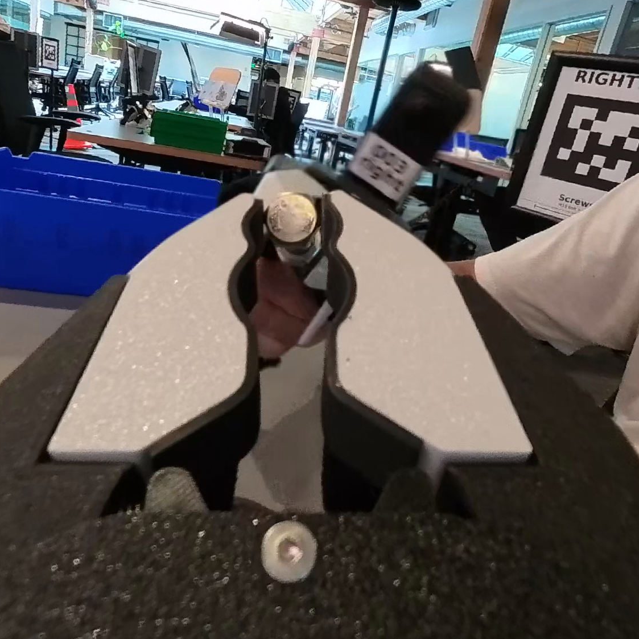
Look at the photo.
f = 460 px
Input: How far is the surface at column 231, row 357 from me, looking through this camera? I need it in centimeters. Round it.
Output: 8
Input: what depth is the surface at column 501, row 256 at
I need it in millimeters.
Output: 512
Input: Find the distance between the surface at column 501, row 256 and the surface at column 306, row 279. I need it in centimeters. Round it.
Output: 41
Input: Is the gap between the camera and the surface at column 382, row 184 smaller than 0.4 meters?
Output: Yes.
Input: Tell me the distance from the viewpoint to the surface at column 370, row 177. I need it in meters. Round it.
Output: 0.28
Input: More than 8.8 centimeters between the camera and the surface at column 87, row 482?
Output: No.
